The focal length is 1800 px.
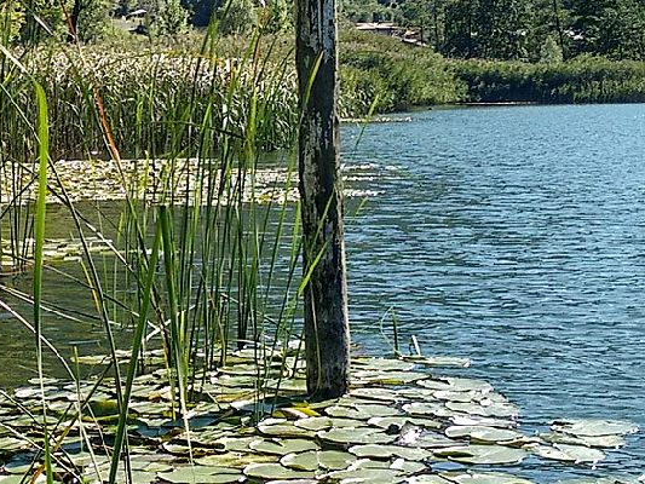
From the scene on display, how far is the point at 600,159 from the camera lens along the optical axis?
68.0 feet

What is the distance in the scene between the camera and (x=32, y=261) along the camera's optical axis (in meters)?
8.09

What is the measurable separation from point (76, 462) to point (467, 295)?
413 centimetres

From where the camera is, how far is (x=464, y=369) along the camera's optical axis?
569cm

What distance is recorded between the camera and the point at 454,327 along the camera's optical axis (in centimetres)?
680

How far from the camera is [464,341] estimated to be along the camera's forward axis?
6393 mm

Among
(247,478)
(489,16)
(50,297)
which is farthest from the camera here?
(489,16)

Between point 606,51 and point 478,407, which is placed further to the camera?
point 606,51

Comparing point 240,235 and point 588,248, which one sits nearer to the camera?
point 240,235

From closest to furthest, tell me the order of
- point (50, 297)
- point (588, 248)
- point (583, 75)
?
point (50, 297)
point (588, 248)
point (583, 75)

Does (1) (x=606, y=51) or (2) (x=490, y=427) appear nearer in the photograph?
(2) (x=490, y=427)

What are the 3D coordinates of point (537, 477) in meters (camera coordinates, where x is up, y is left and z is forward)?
(-0.52, -0.47, 4.03)

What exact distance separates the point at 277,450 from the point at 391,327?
279 cm

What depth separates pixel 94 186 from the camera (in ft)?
43.1

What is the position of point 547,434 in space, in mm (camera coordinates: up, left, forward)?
(-476, -548, 4534)

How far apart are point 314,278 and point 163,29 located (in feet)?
129

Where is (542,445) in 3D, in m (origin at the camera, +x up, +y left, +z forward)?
(-0.48, -0.52, 4.37)

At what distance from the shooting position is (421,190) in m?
15.2

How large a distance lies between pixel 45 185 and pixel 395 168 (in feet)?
52.3

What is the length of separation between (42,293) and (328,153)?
11.2ft

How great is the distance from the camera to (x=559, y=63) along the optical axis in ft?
185

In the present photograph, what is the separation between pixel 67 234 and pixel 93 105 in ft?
22.3

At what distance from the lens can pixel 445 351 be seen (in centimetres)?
611
